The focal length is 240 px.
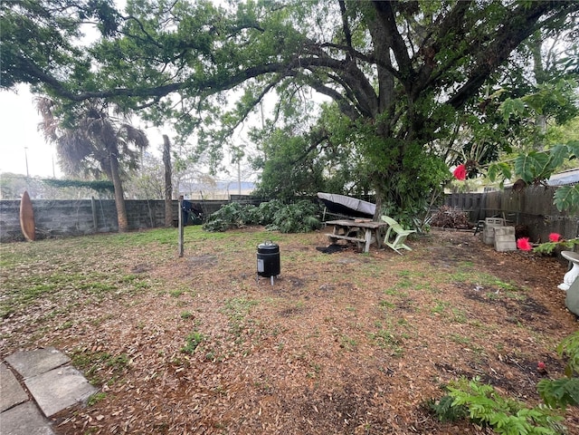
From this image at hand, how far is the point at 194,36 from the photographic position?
457 centimetres

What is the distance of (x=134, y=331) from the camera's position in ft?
7.90

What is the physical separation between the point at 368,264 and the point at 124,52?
20.3 feet

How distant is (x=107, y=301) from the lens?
10.1 ft

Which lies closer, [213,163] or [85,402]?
[85,402]

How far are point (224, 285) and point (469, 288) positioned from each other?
3.46 metres

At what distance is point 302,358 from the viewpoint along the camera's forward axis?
77.3 inches

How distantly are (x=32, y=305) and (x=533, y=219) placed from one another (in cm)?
886

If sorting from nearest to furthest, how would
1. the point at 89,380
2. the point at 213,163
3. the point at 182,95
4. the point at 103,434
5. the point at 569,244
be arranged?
the point at 569,244 → the point at 103,434 → the point at 89,380 → the point at 182,95 → the point at 213,163

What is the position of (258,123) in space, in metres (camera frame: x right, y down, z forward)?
(-1.20, -3.61, 9.21)

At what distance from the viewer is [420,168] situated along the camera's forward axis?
520 centimetres

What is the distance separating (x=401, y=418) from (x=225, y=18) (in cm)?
680

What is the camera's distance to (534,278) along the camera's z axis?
3580mm

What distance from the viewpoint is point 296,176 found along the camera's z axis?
32.4ft

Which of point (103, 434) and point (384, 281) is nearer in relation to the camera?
point (103, 434)

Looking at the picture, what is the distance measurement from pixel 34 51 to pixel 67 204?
4.91 meters

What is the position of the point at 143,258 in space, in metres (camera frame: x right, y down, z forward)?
(-3.10, 0.87, 5.06)

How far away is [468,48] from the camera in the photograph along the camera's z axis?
4105 mm

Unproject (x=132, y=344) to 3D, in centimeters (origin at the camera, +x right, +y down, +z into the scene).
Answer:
(-144, 117, 220)

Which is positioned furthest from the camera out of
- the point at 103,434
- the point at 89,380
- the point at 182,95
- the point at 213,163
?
the point at 213,163

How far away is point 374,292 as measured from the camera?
3232 millimetres

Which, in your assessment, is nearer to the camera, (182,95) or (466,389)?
(466,389)

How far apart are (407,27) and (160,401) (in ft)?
26.5
